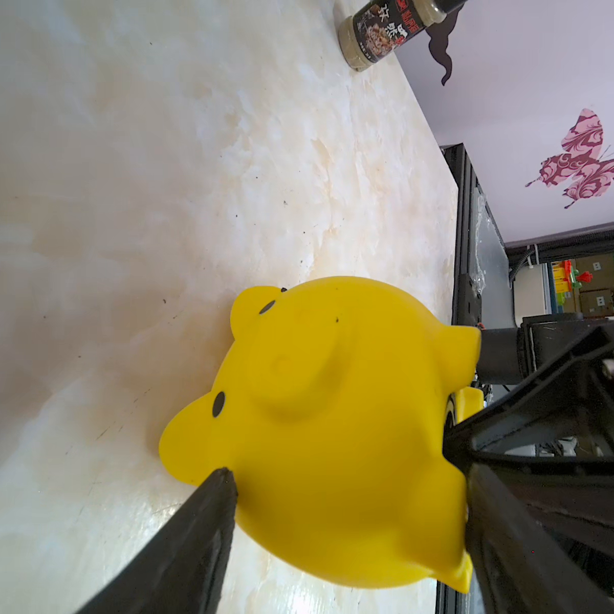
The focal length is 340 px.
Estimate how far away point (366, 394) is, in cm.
10.0
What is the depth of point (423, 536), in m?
0.091
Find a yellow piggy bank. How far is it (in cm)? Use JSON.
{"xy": [320, 414], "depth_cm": 9.7}
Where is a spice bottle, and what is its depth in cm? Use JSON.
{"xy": [378, 28], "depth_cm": 27.1}
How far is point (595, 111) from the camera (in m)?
0.483
